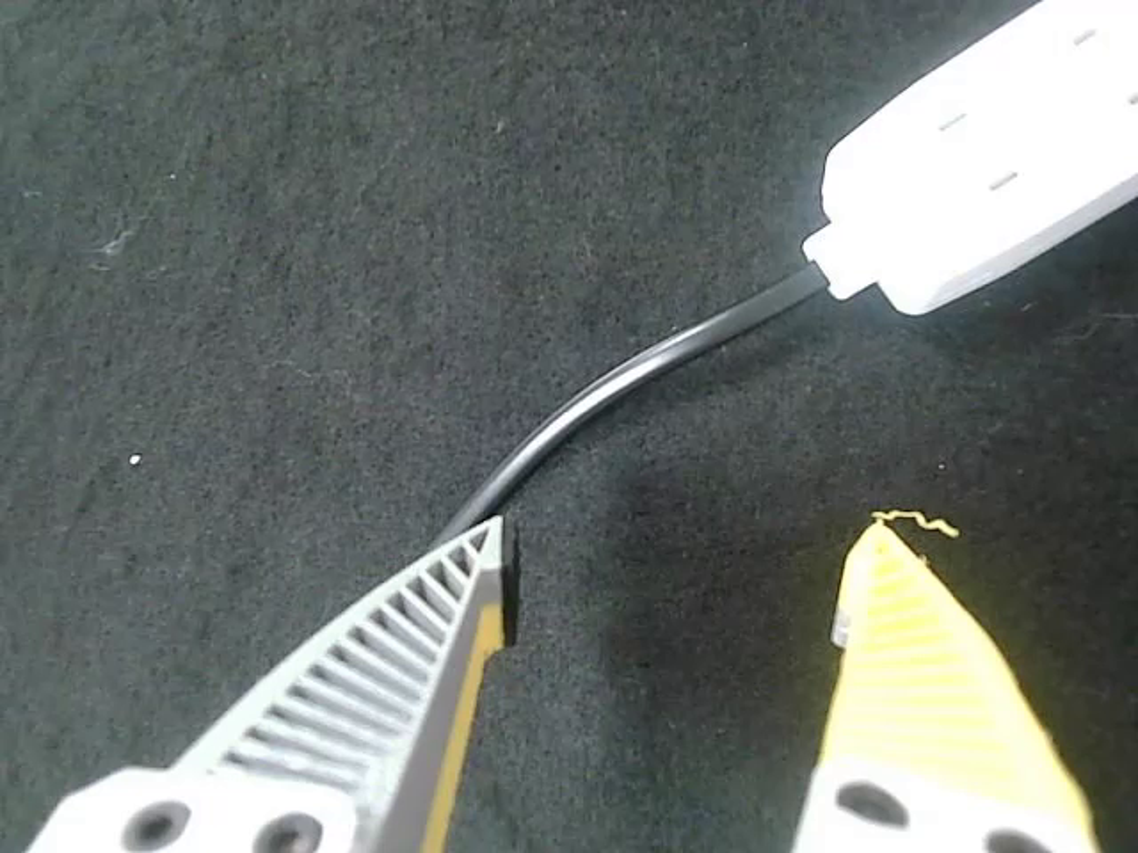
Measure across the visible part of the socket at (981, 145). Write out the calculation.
Real size: about 3.2 cm
Edge pixels: (933, 69), (1048, 249)
Size in pixels = sqrt((1048 - 933)^2 + (249 - 69)^2) = 214 px
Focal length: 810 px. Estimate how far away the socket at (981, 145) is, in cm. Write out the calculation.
Distance from the camera = focal length * real size / size in pixels = 810 * 3.2 / 214 = 12.1 cm
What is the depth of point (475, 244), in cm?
15.9
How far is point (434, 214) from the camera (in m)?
0.163
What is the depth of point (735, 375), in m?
0.142
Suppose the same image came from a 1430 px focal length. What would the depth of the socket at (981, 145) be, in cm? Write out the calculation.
Distance from the camera = focal length * real size / size in pixels = 1430 * 3.2 / 214 = 21.4 cm
